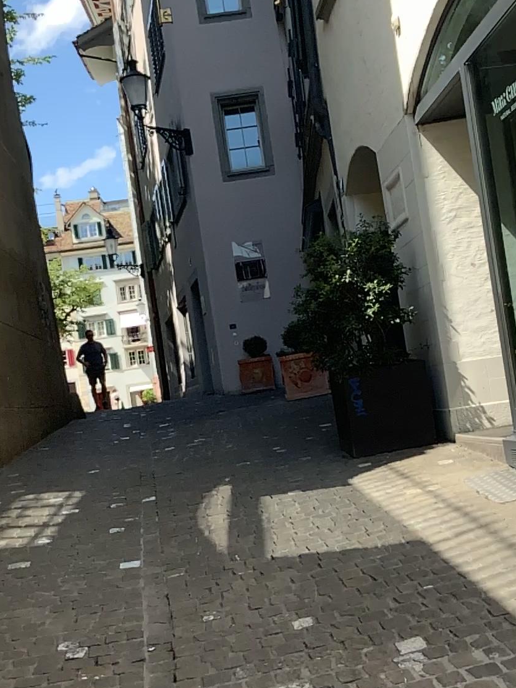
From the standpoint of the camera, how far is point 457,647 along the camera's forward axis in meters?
3.26

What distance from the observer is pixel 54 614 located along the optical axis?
4.26 meters

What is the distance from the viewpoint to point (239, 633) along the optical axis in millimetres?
3777

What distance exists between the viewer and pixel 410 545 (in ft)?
14.5
